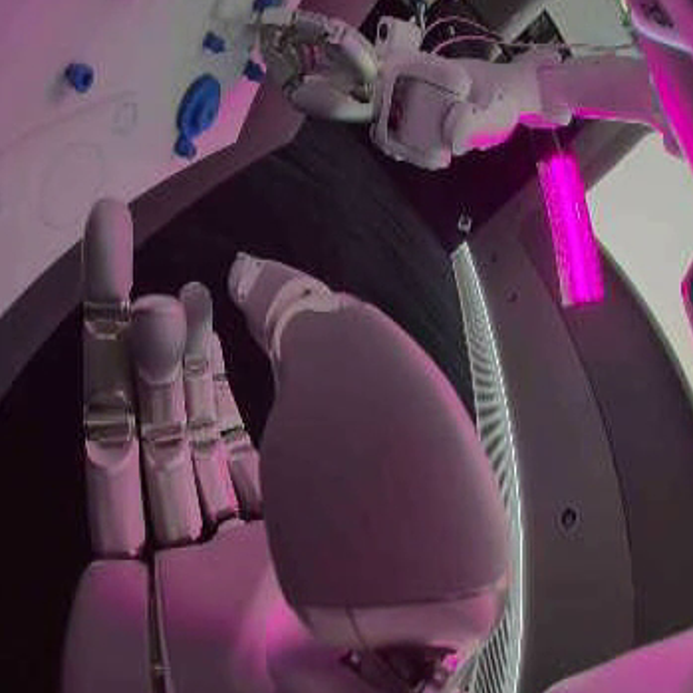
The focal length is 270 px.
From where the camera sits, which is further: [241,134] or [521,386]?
[521,386]

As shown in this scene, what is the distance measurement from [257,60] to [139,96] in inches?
7.46

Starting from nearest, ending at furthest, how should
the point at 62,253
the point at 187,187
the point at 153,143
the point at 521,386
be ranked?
the point at 62,253, the point at 153,143, the point at 187,187, the point at 521,386

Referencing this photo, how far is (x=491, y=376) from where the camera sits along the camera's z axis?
182.9 cm

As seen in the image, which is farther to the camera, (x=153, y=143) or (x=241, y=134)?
(x=241, y=134)

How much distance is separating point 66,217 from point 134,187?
0.290ft

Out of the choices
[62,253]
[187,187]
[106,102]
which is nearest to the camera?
[106,102]

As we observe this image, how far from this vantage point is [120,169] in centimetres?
16.5

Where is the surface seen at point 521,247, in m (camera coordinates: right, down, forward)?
(1.668, -0.738, 2.236)

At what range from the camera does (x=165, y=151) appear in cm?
22.0

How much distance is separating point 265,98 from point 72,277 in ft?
1.246

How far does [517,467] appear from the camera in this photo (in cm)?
138.3

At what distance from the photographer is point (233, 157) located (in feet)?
1.405

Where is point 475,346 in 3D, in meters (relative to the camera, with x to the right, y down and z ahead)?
(1.053, -0.007, 2.085)

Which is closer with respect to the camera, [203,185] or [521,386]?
[203,185]

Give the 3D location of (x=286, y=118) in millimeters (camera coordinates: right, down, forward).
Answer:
(-126, -453, 561)

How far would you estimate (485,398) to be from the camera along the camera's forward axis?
1.764m

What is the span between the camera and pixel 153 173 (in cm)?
22.2

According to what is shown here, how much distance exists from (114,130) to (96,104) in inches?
1.34

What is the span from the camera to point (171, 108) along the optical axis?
184 mm

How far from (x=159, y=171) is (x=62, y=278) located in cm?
14.5

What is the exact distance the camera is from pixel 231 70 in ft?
0.759

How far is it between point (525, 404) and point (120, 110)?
1997 mm
